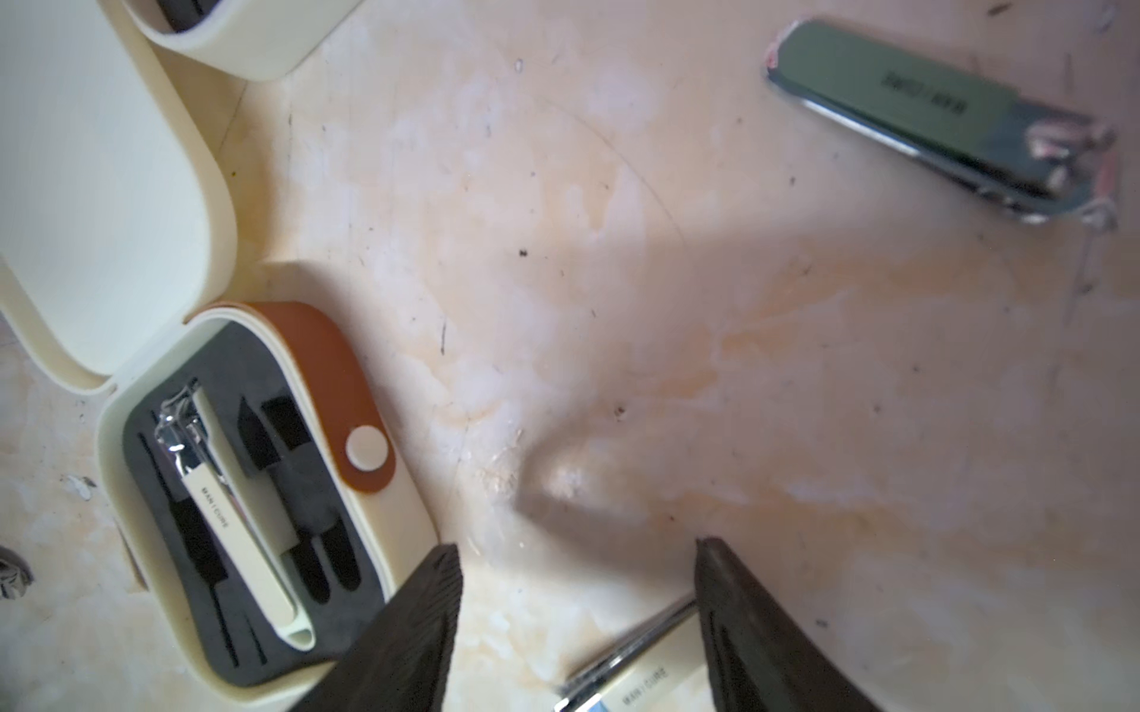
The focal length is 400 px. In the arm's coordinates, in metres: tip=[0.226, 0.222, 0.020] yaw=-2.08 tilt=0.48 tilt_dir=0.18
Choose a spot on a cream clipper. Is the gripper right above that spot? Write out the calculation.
Cream clipper: at (642, 666)
Going straight down, the gripper lands at: (588, 546)
Gap right in the image ≈ 0.014 m
Gap up in the image ≈ -0.030 m
Image right, in the arm's axes = (cos(yaw), sin(yaw)) = (cos(-2.08), sin(-2.08)) = (-0.487, -0.873)
Image up, in the arm's axes = (-sin(yaw), cos(yaw)) = (0.873, -0.487)
Move = gap right · image right + gap up · image up = 0.014 · (-0.487, -0.873) + (-0.030) · (0.873, -0.487) = (-0.033, 0.002) m
New position = tip + move = (0.226, 0.222) + (-0.033, 0.002) = (0.193, 0.224) m
Distance to move = √((-0.033)² + 0.002²) = 0.033 m
Lined up (within 0.02 m)? 0.033 ≥ 0.02, so no
